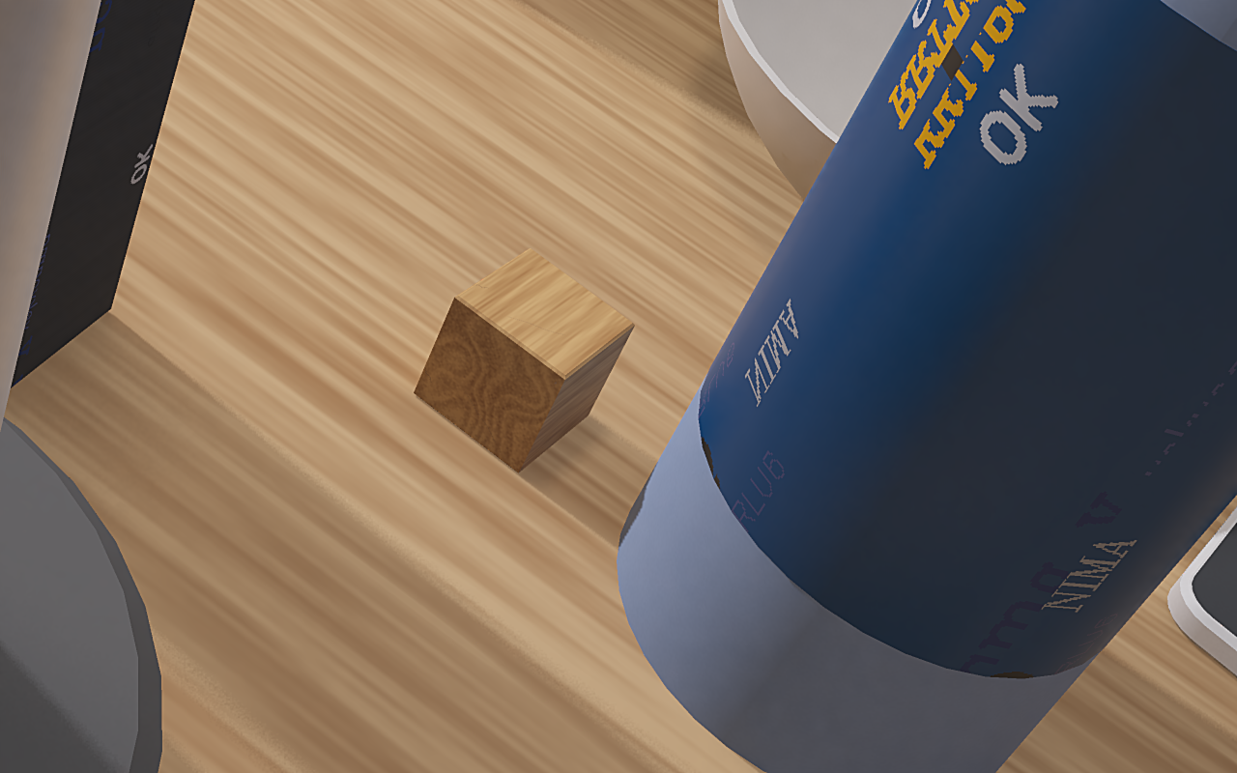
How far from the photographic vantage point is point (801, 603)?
30.2 centimetres

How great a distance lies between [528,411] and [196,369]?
0.063 metres

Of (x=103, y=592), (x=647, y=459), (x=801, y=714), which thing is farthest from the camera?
(x=647, y=459)

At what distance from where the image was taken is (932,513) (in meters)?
0.282

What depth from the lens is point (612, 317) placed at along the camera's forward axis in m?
0.358

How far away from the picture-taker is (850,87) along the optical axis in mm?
518

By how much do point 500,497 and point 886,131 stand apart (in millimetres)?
115

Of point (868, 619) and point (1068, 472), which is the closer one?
point (1068, 472)

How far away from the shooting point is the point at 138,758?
0.776ft

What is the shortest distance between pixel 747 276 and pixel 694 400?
0.108 meters

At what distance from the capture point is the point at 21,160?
0.158 m

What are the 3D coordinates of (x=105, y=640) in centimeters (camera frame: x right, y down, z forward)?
(-7.0, 3.5, 24.7)

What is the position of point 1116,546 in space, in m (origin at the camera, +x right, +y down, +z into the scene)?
(0.078, 0.025, 0.284)

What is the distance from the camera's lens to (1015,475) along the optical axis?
0.274 meters

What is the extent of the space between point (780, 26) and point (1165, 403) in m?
0.262

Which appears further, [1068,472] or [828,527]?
[828,527]

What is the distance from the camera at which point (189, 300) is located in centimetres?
35.6
